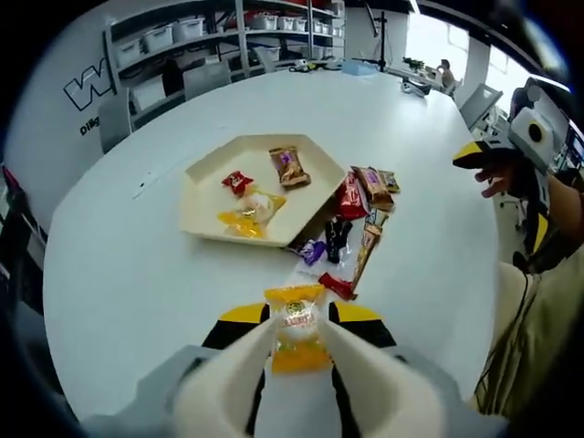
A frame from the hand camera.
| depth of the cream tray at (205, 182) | 256 millimetres |
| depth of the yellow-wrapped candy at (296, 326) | 129 millimetres |
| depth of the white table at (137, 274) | 170 millimetres |
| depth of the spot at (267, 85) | 699 millimetres |
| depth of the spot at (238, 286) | 168 millimetres |
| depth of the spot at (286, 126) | 373 millimetres |
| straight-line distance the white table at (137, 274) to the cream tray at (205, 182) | 161 millimetres |
